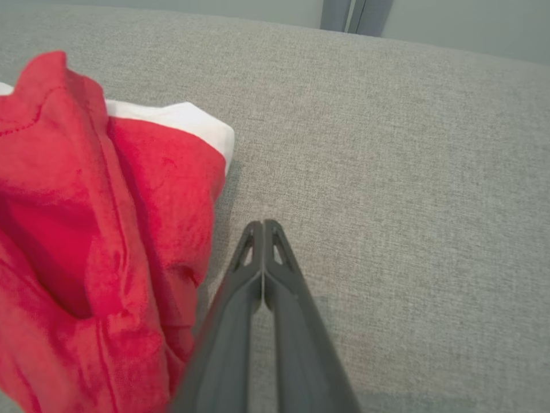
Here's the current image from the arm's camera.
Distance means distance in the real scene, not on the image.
The distance of the point at (286, 219) from the point at (40, 161) is about 11.6 cm.
The z-distance from the camera to the point at (326, 260) is 15.5 cm.
In this photo, of the point at (313, 115) and the point at (40, 161), the one closer to the camera is the point at (40, 161).
Out of the point at (57, 38) and the point at (450, 246), closest to the camera is the point at (450, 246).
The actual distance between the point at (326, 260) and the point at (313, 115) is close to 9.7 cm.
Measured in 3D, the distance from the point at (386, 189) to the point at (57, 38) is 29.4 cm.
The camera is separated from the point at (386, 189) by 17.2 cm.
